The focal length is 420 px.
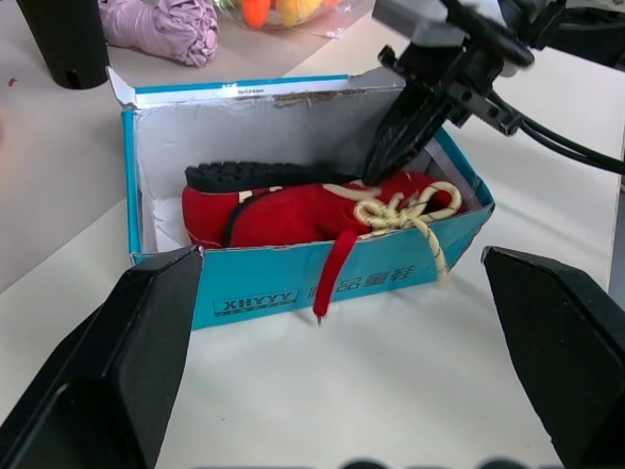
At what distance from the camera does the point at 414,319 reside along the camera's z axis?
280mm

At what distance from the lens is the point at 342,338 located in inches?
10.45

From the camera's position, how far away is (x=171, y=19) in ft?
1.339

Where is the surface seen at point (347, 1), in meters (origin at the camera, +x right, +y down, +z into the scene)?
(0.047, -0.317, 0.572)

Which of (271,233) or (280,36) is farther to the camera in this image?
(280,36)

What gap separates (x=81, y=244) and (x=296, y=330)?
0.512 ft

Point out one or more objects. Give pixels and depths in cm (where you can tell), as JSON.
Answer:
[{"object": "shoes", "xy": [310, 213], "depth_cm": 25.7}, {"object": "shoebox", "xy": [288, 286], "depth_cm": 24.5}, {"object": "cream lace", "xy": [417, 213]}]

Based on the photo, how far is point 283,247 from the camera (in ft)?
0.694

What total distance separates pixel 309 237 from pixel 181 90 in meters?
0.124

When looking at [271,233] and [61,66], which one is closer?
[271,233]

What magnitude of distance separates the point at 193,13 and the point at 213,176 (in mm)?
235

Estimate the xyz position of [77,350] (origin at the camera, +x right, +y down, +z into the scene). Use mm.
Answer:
(-35, 17, 61)

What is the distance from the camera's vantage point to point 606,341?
0.205 feet

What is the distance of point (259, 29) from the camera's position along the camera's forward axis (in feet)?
1.661

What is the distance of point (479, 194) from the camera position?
0.254 m

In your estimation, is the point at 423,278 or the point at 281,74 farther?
the point at 281,74

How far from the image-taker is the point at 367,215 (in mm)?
243

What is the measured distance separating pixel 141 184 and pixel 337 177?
0.131m
